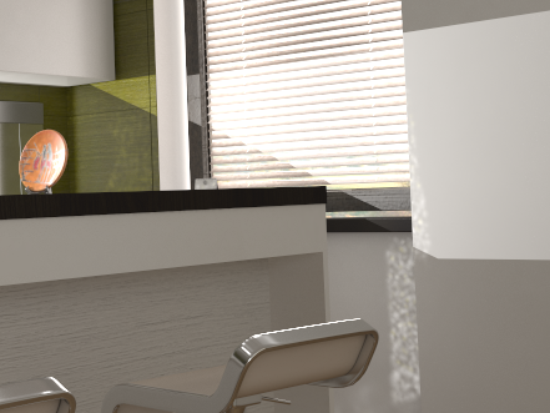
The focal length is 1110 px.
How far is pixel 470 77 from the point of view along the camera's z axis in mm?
3615

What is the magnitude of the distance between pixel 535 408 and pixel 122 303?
1383 millimetres

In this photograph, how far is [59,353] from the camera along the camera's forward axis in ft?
9.06

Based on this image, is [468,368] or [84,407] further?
[468,368]

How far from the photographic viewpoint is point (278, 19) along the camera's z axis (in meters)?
4.44

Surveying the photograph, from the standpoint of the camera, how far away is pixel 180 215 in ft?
9.28

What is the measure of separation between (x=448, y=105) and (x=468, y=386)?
0.90 meters

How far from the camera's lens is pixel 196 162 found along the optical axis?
184 inches

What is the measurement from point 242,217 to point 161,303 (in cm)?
33

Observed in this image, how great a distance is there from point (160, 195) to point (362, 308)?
1.45m

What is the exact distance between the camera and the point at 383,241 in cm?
397

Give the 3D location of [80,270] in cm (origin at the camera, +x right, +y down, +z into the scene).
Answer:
(-45, 15, 255)

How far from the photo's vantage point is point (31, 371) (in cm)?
269

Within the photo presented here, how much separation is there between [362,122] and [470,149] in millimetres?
691

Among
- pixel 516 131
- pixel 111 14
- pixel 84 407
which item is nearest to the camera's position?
pixel 84 407

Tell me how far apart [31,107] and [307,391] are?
2.04m

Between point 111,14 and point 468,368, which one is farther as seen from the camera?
point 111,14

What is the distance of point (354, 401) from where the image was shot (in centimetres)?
406

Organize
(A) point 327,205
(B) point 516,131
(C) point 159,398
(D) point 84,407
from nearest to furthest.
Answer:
(C) point 159,398
(D) point 84,407
(B) point 516,131
(A) point 327,205

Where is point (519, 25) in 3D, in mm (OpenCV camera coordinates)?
(762, -568, 3509)

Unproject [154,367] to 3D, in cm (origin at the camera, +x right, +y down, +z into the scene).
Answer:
(-33, 44, 303)

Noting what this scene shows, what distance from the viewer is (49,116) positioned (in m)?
4.85
